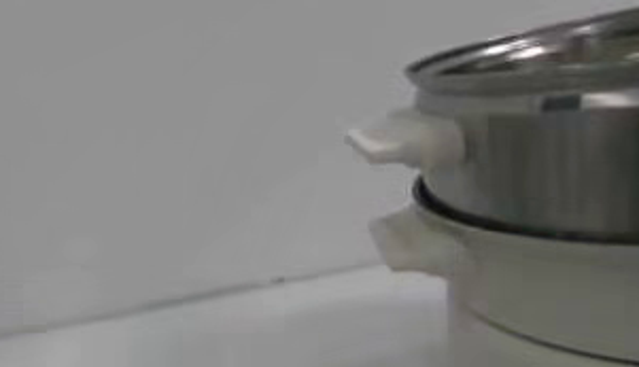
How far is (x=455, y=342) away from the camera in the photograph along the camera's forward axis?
427 mm

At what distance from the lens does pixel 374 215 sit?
0.750 metres

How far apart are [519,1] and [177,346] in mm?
458

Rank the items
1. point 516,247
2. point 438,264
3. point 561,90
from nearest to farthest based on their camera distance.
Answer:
point 561,90
point 516,247
point 438,264

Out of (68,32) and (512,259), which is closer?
(512,259)

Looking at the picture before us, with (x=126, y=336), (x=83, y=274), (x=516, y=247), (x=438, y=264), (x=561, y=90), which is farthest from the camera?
(x=83, y=274)

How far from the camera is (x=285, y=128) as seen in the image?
2.356ft

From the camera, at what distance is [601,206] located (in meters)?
0.308

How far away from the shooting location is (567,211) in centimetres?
31.9

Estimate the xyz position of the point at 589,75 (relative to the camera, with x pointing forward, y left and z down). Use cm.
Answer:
(30.0, -10.1, -4.0)

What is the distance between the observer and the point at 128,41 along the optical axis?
0.676m

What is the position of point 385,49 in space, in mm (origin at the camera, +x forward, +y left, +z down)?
(719, -59, -127)

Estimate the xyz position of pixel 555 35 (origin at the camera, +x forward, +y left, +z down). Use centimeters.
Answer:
(53.5, -15.7, -10.0)

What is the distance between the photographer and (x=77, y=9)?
663mm

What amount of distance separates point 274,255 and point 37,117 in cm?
28.2

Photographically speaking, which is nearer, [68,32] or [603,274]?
[603,274]

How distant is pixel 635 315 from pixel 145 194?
499 mm

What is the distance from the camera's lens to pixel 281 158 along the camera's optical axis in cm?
72.3

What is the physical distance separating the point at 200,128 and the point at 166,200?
8.1 cm

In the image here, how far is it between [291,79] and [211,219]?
161 millimetres

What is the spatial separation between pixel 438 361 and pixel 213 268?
284mm

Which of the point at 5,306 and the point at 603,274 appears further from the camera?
the point at 5,306

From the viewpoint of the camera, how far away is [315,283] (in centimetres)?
72.9
